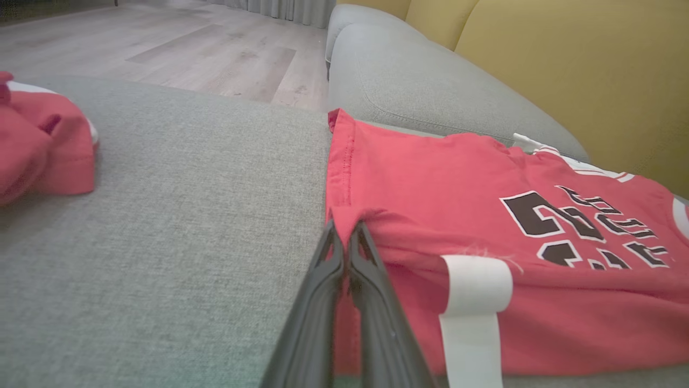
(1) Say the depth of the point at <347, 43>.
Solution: 95.9 centimeters
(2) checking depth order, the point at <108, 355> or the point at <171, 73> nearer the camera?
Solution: The point at <108, 355>
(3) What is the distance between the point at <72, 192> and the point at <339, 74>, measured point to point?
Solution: 79.6 centimeters
